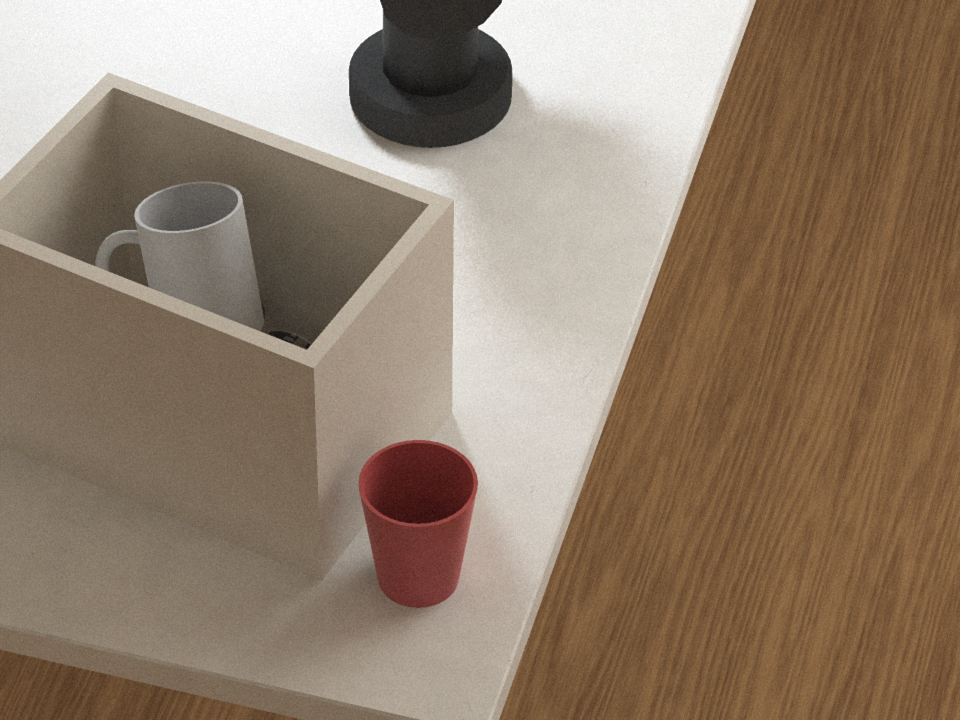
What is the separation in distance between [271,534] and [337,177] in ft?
0.877

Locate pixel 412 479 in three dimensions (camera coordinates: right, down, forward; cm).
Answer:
(-4.9, 8.7, 226.8)

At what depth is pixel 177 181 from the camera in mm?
2379

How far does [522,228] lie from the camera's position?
2567mm

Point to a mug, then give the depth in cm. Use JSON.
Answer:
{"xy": [196, 249], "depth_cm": 224.6}

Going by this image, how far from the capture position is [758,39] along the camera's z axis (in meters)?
3.918

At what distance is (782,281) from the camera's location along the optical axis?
3.598 m

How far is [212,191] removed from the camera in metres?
2.305

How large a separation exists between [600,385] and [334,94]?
418 millimetres

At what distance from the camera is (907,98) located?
151.12 inches

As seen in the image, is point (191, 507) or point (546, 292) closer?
point (191, 507)

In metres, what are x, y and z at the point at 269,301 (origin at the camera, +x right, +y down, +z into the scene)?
(-0.164, -0.046, 2.416)

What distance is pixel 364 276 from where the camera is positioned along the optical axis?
2.341 meters

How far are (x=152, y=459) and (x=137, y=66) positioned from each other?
53.5 centimetres

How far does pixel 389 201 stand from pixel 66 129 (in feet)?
0.822

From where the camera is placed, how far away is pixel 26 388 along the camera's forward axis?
231.7 centimetres

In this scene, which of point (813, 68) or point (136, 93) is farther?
point (813, 68)

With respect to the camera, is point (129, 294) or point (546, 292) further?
point (546, 292)
